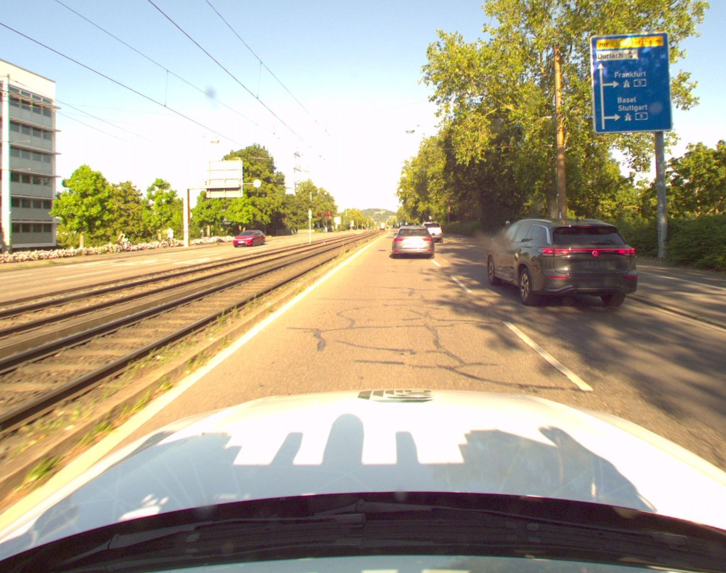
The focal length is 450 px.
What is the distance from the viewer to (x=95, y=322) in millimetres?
8453

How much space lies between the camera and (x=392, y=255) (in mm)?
22487

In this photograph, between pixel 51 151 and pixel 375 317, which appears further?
pixel 51 151

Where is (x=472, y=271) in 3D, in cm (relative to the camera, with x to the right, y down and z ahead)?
(359, -52, 1448)

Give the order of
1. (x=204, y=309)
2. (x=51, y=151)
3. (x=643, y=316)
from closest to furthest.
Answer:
(x=643, y=316)
(x=204, y=309)
(x=51, y=151)

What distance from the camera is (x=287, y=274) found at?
16.8 metres

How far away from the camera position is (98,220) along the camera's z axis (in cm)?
3465

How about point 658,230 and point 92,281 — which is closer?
point 658,230

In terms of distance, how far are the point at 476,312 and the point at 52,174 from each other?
3130 inches

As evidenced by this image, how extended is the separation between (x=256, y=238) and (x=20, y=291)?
28.8 meters

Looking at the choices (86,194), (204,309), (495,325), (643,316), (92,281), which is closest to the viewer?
(495,325)

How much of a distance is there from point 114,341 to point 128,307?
2.32 metres

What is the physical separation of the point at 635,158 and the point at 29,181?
7473 centimetres

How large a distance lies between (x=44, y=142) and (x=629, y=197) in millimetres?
76496

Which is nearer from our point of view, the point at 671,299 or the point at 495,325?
the point at 495,325

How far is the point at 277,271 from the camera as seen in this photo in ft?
58.2

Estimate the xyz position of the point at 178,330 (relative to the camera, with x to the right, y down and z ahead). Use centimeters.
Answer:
(-316, 70, 813)

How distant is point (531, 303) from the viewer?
7.98 meters

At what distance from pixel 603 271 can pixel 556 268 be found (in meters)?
0.99

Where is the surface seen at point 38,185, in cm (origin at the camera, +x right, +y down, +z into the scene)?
(-4688, -1466, 6644)

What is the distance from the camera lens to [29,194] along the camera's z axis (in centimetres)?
6475

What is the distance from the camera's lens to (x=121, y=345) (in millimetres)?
7257

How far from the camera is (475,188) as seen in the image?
136 feet
